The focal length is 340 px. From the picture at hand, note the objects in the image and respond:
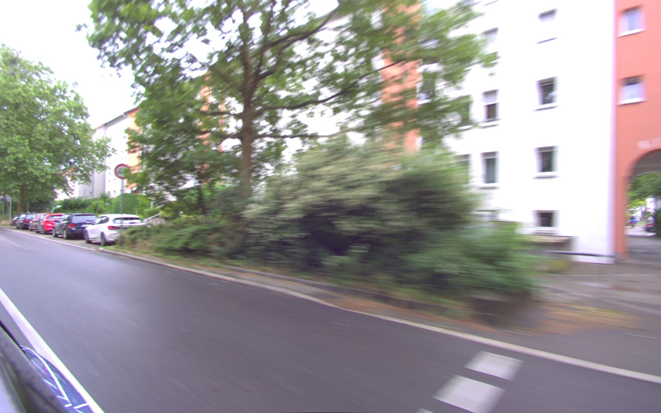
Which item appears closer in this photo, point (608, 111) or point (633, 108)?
point (608, 111)

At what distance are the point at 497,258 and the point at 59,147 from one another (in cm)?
4534

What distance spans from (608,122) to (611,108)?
1.70ft

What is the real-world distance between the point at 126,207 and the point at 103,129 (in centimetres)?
2773

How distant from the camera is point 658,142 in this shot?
499 inches

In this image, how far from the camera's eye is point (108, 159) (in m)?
51.4

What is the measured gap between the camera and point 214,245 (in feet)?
28.4

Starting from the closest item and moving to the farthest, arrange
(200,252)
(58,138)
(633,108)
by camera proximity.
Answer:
(200,252) → (633,108) → (58,138)

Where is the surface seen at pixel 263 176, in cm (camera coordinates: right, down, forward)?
(-240, -110, 1335)

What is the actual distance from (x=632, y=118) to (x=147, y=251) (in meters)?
18.3

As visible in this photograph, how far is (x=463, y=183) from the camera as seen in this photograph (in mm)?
4865

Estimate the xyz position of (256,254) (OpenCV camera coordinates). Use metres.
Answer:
(-1.55, 1.07, 7.76)

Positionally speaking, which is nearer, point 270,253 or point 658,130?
point 270,253

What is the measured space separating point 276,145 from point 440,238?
9.28 m

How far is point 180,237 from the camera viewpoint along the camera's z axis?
10.4m

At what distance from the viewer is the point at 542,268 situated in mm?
4600

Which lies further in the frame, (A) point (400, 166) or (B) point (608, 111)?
(B) point (608, 111)

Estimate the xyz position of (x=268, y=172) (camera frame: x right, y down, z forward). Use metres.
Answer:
(-2.39, -1.33, 14.31)

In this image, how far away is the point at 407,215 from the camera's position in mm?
5376

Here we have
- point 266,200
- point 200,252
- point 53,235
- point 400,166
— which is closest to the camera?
point 400,166

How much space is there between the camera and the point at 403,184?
18.1ft

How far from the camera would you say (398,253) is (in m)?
5.50

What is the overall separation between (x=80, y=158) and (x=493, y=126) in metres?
42.3
